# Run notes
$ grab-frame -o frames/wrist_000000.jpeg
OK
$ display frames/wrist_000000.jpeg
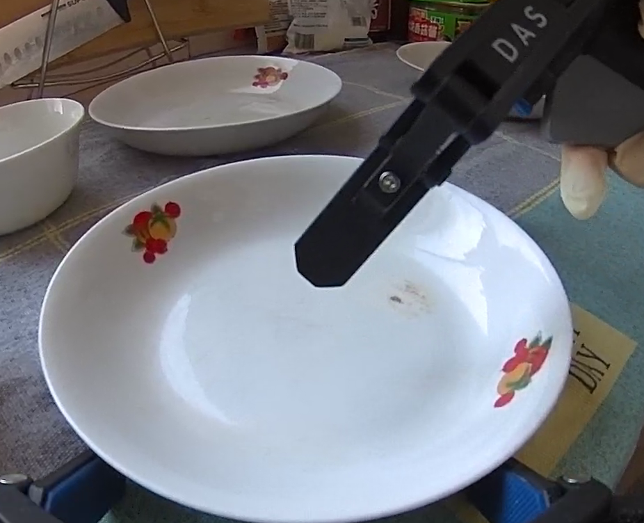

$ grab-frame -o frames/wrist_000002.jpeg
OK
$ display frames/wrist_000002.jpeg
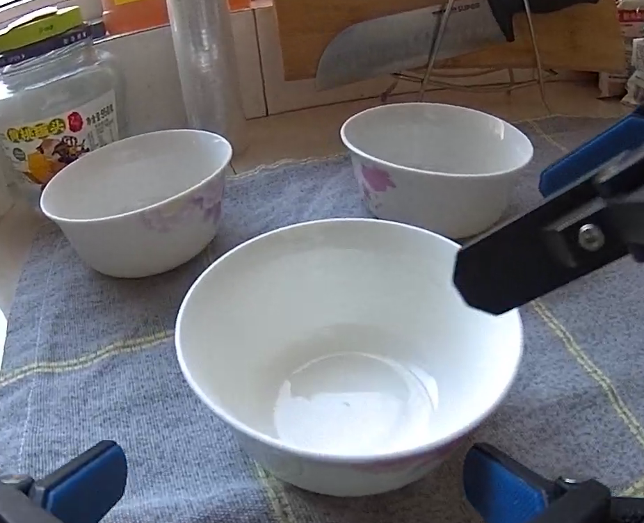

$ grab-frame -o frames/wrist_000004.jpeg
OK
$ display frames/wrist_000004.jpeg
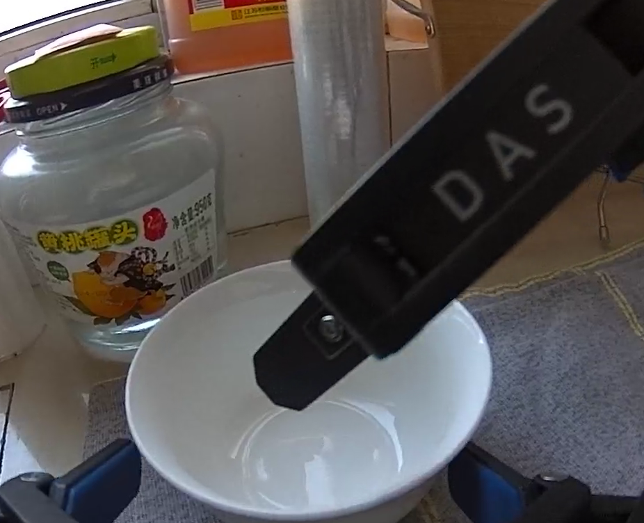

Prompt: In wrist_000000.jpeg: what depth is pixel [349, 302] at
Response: approximately 19.9cm

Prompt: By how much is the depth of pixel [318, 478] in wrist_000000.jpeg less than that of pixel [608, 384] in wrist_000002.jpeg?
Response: 6.8cm

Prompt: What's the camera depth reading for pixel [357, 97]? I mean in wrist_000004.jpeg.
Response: approximately 24.5cm

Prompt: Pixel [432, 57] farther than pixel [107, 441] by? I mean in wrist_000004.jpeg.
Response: approximately 8.3cm

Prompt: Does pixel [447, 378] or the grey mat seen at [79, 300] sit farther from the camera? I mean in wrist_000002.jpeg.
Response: the grey mat seen at [79, 300]

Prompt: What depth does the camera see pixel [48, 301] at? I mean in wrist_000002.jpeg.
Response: approximately 26.2cm

